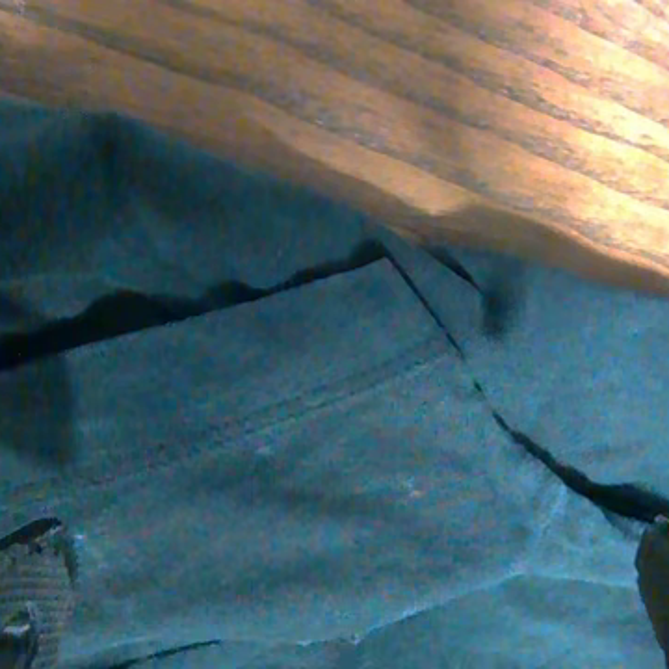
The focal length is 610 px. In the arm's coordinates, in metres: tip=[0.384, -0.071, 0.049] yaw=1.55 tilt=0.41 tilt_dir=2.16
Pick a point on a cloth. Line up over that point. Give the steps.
Cloth: at (352, 433)
Where the gripper would land: (296, 452)
Gap right in the image ≈ 0.012 m
Gap up in the image ≈ 0.002 m
Image right, in the arm's axes = (cos(yaw), sin(yaw)) = (cos(1.55), sin(1.55)) = (0.021, 1.000)
Image up, in the arm's axes = (-sin(yaw), cos(yaw)) = (-1.000, 0.021)
Move = gap right × image right + gap up × image up = 0.012 × (0.021, 1.000) + 0.002 × (-1.000, 0.021) = (-0.002, 0.012) m
Target = tip + move = (0.384, -0.071) + (-0.002, 0.012) = (0.382, -0.059) m
Length of the move = √((-0.002)² + 0.012²) = 0.012 m
Lined up before moving (within 0.02 m)? 0.012 < 0.02, so yes
